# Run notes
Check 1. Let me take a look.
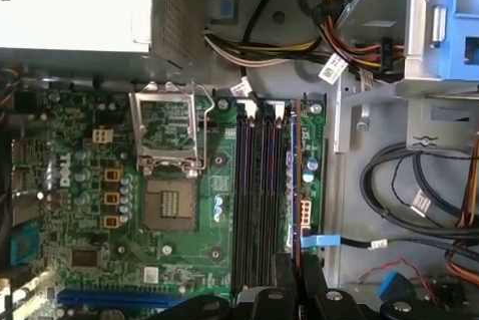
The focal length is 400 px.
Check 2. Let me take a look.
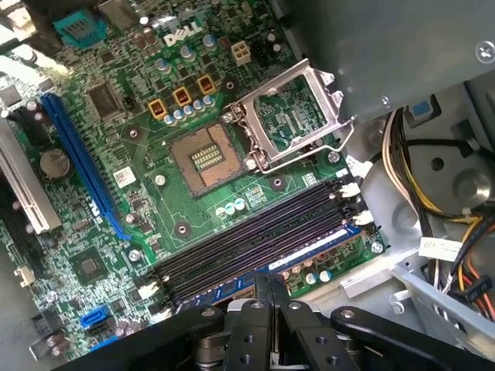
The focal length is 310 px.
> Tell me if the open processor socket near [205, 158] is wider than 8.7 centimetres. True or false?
False.
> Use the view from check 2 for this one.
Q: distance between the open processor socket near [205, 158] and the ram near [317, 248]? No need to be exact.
10 centimetres.
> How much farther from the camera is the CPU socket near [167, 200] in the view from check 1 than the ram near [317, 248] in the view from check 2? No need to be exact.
13 centimetres.
